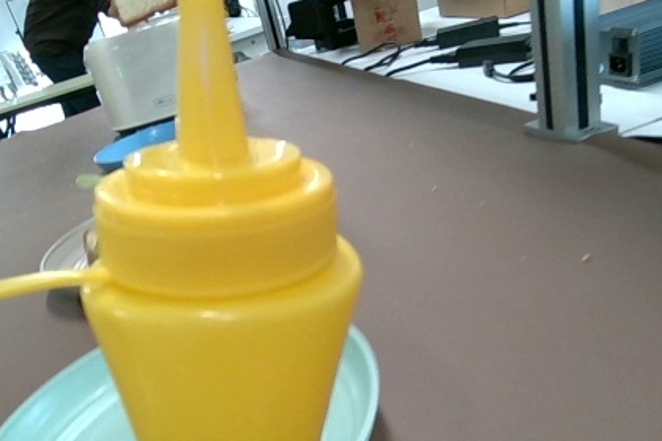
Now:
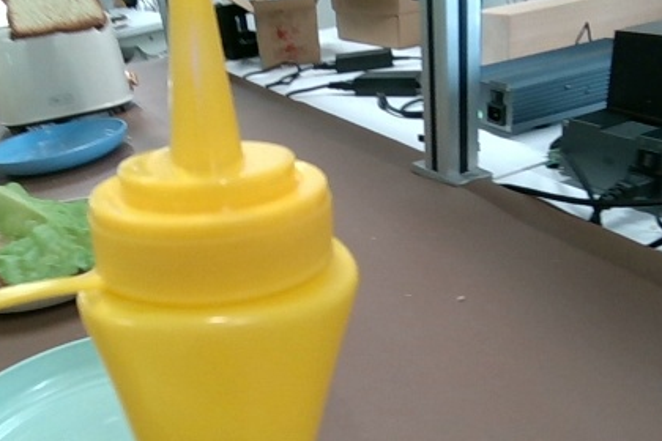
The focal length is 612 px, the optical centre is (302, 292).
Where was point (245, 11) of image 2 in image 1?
out of view
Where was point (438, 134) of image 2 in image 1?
[553, 91]
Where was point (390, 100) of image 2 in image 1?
[497, 67]
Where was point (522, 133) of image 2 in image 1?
[653, 82]
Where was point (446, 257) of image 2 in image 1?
[567, 216]
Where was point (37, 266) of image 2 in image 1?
hidden
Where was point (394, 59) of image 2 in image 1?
[501, 27]
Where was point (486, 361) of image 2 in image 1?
[620, 323]
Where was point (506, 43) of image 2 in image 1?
out of view
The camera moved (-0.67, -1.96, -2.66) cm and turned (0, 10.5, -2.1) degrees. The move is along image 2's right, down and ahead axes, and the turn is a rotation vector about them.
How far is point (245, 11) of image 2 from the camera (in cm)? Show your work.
In image 1: out of view, so can't triangulate
Estimated depth ≈ 142.2 cm
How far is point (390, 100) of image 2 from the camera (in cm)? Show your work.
In image 1: (497, 67)
Lens distortion: small
Without the rotation = (497, 67) rotated by (0, -10.5, 2.1) degrees = (387, 81)
Shift in y = 81 − 100 = -19 px
Pixels from centre = 81 − 292 = -211 px
Depth = (focal length × move down − pixels from centre × move ahead) / shift = (612 × (-1.96) − (-211) × (-2.66)) / (-19) = (-1199.52 − 561.26) / (-19) = -1760.78 / (-19) = 92.7 cm
